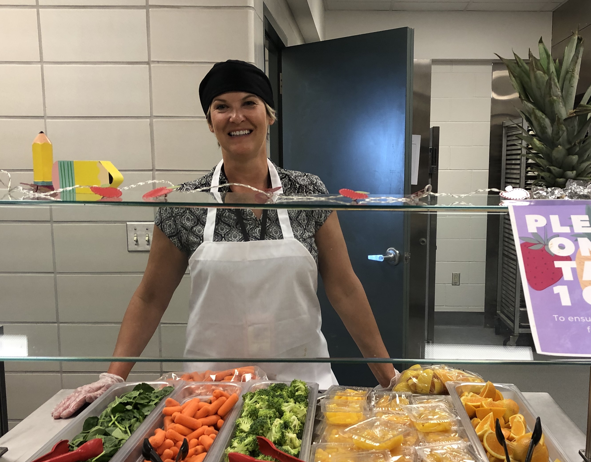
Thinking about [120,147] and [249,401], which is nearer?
[249,401]

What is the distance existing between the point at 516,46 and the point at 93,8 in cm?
433

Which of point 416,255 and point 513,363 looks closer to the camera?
point 513,363

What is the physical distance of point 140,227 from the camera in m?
1.21

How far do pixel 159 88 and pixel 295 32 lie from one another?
2.20m

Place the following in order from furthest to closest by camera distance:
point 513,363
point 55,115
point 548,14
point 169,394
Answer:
point 548,14
point 55,115
point 169,394
point 513,363

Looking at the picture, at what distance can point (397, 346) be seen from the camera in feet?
3.49

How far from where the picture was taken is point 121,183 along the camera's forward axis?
1291 millimetres

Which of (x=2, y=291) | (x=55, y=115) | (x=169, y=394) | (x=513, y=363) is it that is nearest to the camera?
(x=513, y=363)

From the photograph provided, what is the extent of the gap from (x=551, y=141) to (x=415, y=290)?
1.91 m

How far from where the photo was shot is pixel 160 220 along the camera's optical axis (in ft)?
4.63

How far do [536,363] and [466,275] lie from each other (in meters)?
4.02

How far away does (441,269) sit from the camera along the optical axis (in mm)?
2605

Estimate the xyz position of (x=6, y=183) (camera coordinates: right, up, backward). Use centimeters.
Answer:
(-135, 22, -269)

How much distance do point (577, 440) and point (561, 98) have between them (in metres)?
0.85

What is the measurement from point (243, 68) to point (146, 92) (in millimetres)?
1113

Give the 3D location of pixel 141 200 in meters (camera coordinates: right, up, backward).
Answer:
(-0.29, 0.06, -1.08)

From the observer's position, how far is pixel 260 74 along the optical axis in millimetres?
1937

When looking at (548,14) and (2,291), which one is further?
(548,14)

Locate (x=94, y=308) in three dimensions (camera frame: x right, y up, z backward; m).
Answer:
(-0.39, -0.15, -1.09)

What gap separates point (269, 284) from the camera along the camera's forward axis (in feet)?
4.35

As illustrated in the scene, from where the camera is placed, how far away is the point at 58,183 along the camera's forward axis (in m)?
1.25

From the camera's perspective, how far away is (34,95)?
2857 mm
